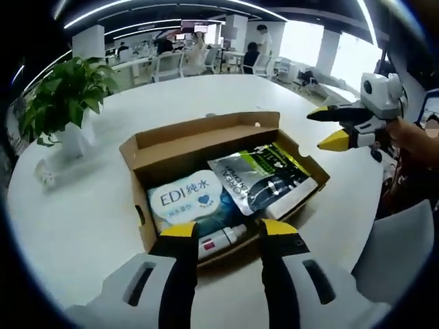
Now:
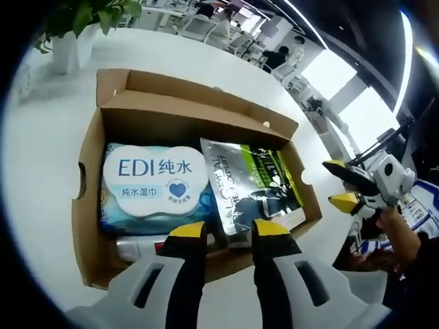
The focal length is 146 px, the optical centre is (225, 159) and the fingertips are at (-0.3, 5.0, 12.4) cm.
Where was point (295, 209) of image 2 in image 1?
[303, 180]
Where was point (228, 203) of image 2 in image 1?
[241, 195]
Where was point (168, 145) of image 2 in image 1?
[187, 175]
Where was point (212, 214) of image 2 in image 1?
[233, 206]
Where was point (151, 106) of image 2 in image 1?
[165, 154]
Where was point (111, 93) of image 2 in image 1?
[133, 157]
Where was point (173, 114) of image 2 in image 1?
[182, 153]
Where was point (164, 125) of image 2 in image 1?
[179, 163]
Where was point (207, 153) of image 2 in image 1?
[215, 168]
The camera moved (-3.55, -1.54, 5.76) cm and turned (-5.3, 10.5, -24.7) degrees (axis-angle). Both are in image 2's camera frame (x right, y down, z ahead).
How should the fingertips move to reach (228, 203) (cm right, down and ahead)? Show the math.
Same point in image 1: (241, 195)
Lens distortion: small
Corrected for the turn = (241, 195) rotated by (5.3, -10.5, 24.7) degrees = (201, 179)
Shift in x = 201 − 228 = -27 px
Pixels from centre = 201 − 225 = -24 px
Depth = (focal length × move right − pixels from centre × move ahead) / shift = (146 × (-3.55) − (-24) × 5.76) / (-27) = (-518.3 − (-138.24)) / (-27) = -380.06 / (-27) = 14.1 cm
Right of the camera ≈ 0.3 cm
Down from the camera ≈ 4.4 cm
Offset = (right, down, depth) − fingertips = (0.3, 4.4, 14.1) − (-0.3, 5.0, 12.4) = (0.6, -0.6, 1.7) cm
If I closed now, would that point be between the fingertips? no
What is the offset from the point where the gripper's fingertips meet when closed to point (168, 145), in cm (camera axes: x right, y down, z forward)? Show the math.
Same point in image 1: (187, 175)
Lens distortion: too large to triangulate
Depth by eye ≈ 16.9 cm
Right of the camera ≈ -7.0 cm
Down from the camera ≈ -1.7 cm
Offset = (right, down, depth) − fingertips = (-7.0, -1.7, 16.9) − (-0.3, 5.0, 12.4) = (-6.7, -6.7, 4.5) cm
If I closed now, would that point be between the fingertips? no
